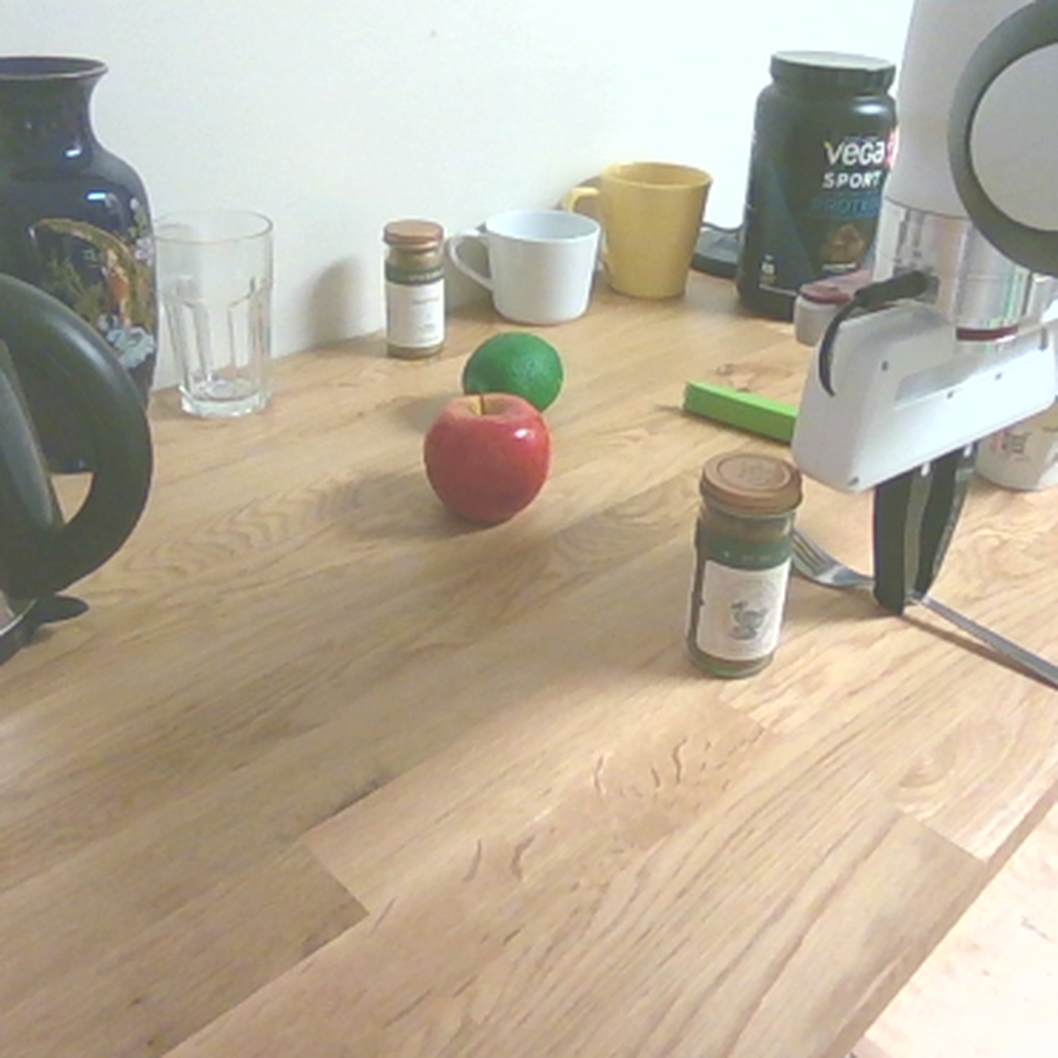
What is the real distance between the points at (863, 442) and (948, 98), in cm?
15.7
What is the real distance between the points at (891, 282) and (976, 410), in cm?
10.3
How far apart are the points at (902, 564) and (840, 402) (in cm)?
13.7
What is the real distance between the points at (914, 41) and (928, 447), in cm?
19.4
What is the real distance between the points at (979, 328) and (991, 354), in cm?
3.8
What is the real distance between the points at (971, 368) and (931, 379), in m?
0.035
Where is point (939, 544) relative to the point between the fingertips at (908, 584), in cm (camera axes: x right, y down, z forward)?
1.3, -2.4, -1.2
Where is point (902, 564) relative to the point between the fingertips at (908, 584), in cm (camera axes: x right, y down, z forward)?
-1.1, -1.5, -2.5
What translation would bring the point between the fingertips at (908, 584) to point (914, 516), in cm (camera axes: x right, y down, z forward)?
-1.1, -4.3, -4.3
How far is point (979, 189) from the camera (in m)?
0.405
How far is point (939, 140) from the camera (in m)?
0.502
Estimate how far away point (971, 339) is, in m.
0.533
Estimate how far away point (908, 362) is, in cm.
51.4
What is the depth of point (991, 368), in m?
0.566
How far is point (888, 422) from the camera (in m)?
0.519
